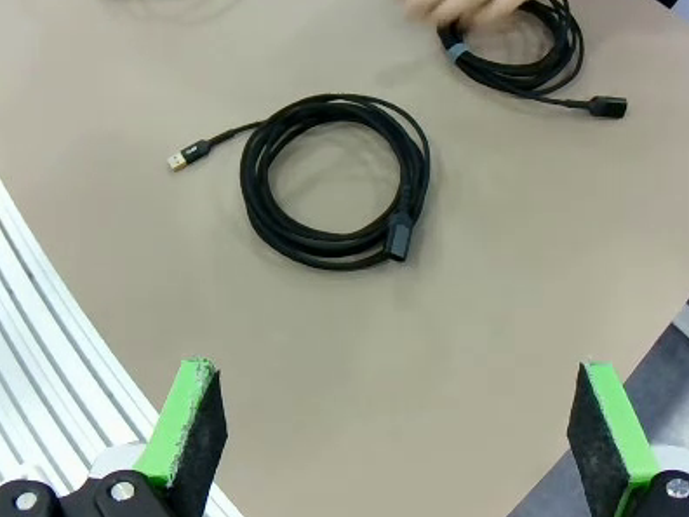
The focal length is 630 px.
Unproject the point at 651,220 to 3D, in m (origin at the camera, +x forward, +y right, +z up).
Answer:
(0.457, 0.242, 0.028)

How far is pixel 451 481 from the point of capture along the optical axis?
39.2cm

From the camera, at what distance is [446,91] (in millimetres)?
514

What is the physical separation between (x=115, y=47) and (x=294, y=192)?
9.76 inches

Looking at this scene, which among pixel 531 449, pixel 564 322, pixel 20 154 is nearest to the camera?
pixel 531 449

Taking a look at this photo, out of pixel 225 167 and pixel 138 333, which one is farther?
pixel 225 167

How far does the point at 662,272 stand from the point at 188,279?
35.7 cm

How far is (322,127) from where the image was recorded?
50.5cm

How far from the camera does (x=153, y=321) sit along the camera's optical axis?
0.446 metres

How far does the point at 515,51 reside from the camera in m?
0.529

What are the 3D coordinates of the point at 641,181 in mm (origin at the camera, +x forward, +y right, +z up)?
(471, 241, 60)

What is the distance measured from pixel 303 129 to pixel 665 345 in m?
1.120

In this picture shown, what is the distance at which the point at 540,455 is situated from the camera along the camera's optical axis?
1.296 feet

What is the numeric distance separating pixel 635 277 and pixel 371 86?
0.266 metres

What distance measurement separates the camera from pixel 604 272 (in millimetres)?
443

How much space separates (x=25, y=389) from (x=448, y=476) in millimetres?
434

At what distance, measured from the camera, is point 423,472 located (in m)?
0.396

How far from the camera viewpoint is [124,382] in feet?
1.905

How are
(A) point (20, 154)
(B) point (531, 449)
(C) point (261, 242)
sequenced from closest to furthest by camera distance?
(B) point (531, 449), (C) point (261, 242), (A) point (20, 154)

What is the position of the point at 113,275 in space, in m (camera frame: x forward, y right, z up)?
(0.463, -0.177, -0.015)

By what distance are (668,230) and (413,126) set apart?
224mm

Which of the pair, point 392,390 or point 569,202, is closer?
point 392,390
